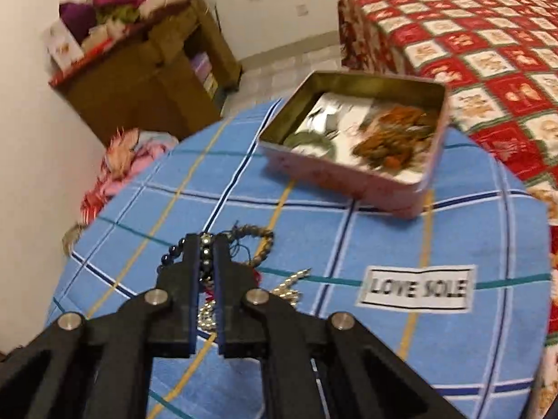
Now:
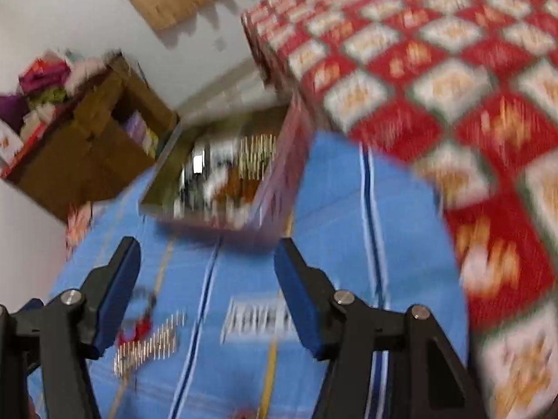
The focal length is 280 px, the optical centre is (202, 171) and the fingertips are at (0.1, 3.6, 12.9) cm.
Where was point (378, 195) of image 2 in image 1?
[514, 200]
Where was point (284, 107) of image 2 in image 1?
[441, 88]
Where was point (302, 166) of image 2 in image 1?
[442, 151]
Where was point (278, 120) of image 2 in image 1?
[431, 99]
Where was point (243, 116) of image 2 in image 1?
[381, 85]
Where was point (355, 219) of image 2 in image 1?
[495, 215]
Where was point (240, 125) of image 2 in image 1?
[375, 92]
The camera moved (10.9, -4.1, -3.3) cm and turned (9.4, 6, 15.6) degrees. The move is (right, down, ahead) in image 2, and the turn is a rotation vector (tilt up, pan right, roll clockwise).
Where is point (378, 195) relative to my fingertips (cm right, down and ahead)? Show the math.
In image 1: (514, 200)
Lens distortion: too large to triangulate
Depth by eye ≈ 17.5 cm
Right of the camera ≈ 12.9 cm
Down from the camera ≈ 1.8 cm
Offset = (right, down, depth) - fingertips = (12.9, 1.8, 17.5) - (0.1, 3.6, 12.9) = (12.8, -1.8, 4.6) cm
Between the fingers? no
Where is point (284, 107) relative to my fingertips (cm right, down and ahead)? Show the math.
In image 1: (441, 88)
Lens distortion: too large to triangulate
Depth by eye ≈ 29.6 cm
Right of the camera ≈ 9.1 cm
Down from the camera ≈ -7.1 cm
Offset = (right, down, depth) - fingertips = (9.1, -7.1, 29.6) - (0.1, 3.6, 12.9) = (9.0, -10.7, 16.7) cm
Between the fingers? no
